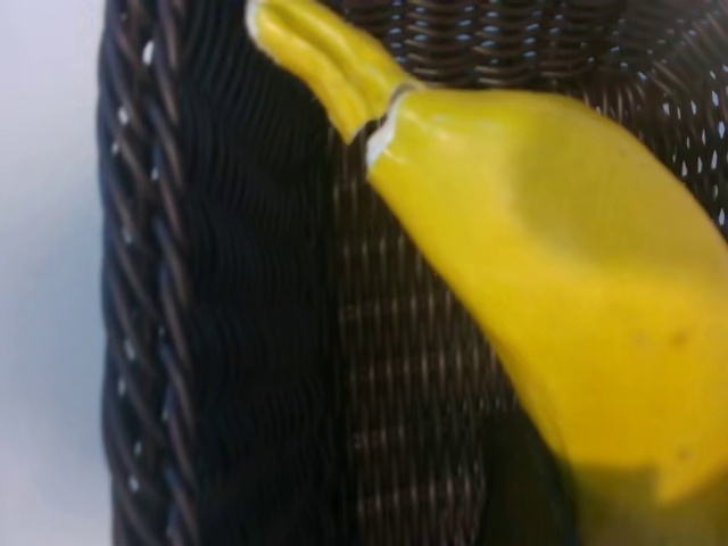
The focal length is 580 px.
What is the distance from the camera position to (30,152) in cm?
22.5

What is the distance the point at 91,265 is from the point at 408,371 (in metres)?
0.127

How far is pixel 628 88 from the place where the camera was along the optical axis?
0.696 feet

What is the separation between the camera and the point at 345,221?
0.690ft

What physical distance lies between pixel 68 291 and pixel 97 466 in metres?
0.066

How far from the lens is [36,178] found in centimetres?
22.4

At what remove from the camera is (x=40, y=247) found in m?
0.223

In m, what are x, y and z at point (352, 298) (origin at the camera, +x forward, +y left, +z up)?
(0.209, 0.006, -0.014)

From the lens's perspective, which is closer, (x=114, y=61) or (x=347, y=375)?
(x=114, y=61)

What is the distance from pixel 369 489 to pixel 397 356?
0.153 feet

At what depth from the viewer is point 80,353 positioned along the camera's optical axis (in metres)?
0.222

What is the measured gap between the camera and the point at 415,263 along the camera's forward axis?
21.2 cm

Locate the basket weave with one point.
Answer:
[138, 286]

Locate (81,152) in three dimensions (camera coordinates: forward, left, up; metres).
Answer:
(0.228, 0.111, 0.042)

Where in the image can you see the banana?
[546, 262]

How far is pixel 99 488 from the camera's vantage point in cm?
21.8

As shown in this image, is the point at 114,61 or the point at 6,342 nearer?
the point at 114,61

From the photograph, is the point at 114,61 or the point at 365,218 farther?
the point at 365,218
